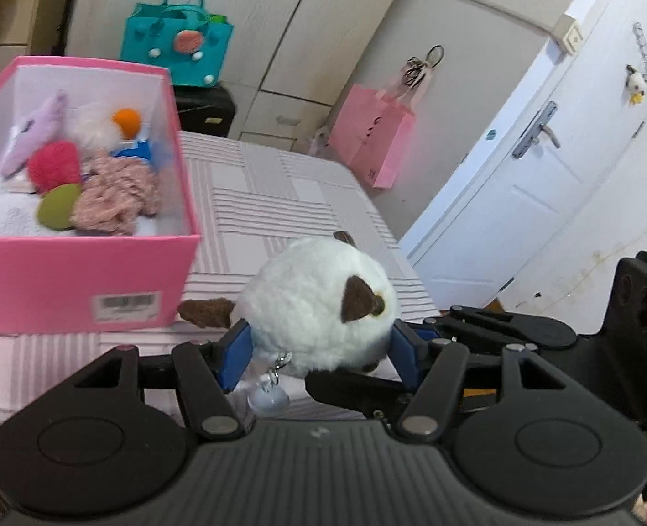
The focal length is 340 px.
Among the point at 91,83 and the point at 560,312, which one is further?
the point at 560,312

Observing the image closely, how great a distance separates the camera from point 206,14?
59.8cm

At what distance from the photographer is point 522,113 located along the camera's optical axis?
0.764 m

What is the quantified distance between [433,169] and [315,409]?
83.3 cm

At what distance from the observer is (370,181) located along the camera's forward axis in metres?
1.042

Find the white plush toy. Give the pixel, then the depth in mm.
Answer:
(315,303), 138 mm

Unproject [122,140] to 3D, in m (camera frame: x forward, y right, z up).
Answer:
(0.327, -0.234, 0.140)

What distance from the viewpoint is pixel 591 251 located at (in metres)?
1.280

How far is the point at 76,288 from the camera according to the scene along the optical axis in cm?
17.2

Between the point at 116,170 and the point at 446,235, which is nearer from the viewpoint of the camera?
the point at 116,170

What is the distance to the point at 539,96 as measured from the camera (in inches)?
28.51

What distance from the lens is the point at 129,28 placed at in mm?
580

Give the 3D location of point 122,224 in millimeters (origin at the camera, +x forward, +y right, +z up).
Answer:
(269, -183, 33)

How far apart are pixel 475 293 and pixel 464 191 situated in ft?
2.633

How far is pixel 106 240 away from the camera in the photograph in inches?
6.17

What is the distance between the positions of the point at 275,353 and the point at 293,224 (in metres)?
0.307

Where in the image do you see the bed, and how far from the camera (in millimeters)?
(269, 203), 440 millimeters

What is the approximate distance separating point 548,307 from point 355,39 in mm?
1550

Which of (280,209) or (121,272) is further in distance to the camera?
(280,209)
